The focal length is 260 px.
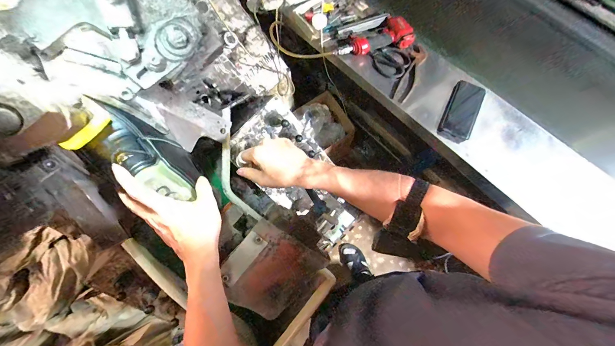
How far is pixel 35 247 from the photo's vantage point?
1257mm

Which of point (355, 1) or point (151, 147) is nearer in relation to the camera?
point (151, 147)

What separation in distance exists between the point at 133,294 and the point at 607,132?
140.9cm

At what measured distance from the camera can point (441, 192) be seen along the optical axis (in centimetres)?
38.3

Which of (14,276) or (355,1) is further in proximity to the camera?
(14,276)

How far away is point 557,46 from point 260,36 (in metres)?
0.962

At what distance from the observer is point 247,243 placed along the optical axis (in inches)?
15.75

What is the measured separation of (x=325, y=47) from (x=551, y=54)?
738 millimetres

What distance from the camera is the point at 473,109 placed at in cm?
72.3

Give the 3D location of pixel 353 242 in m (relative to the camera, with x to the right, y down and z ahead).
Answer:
(0.248, 0.371, 1.404)

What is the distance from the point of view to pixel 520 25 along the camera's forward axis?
2.778 feet

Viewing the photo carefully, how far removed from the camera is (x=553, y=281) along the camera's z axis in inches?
10.79

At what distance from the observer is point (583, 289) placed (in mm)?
257

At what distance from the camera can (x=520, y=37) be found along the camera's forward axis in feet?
2.887

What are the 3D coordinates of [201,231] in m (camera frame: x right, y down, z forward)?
(-0.147, 0.081, 0.362)

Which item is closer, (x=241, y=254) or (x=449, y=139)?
(x=241, y=254)

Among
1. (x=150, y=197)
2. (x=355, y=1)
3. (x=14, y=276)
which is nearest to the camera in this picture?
(x=150, y=197)

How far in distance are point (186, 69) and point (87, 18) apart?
0.416 ft

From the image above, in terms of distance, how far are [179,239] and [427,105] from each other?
0.726 metres

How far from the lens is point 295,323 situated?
0.644 m

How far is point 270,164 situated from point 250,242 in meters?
0.128

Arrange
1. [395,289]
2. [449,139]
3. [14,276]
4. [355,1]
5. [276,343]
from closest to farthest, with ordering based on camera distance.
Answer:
[395,289]
[276,343]
[449,139]
[355,1]
[14,276]

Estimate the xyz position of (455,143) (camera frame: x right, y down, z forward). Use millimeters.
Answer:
(402, -81, 711)
